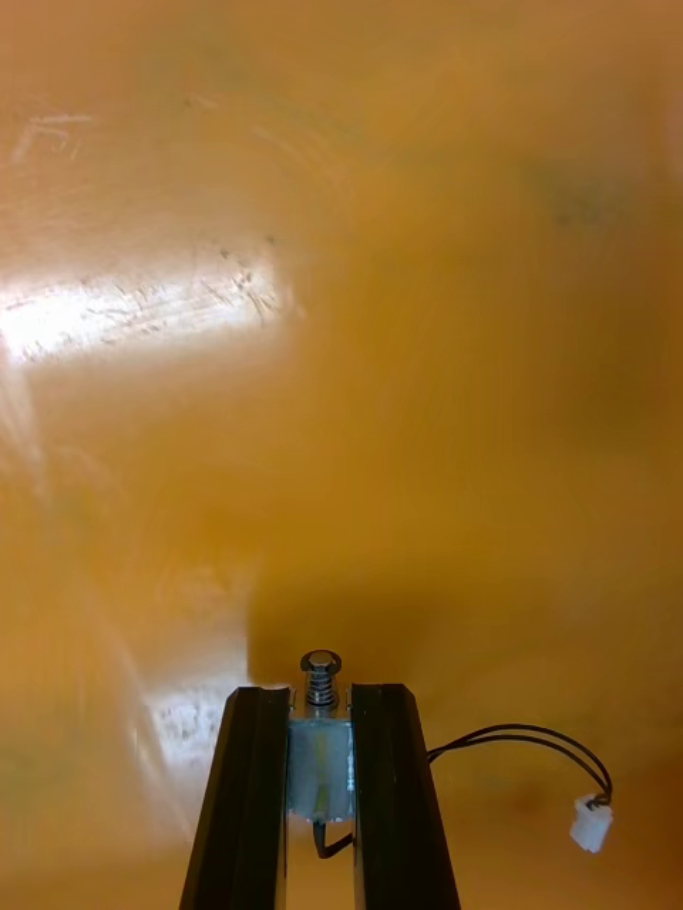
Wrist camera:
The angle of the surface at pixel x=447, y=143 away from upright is 90 deg.
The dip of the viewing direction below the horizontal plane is 73 deg.
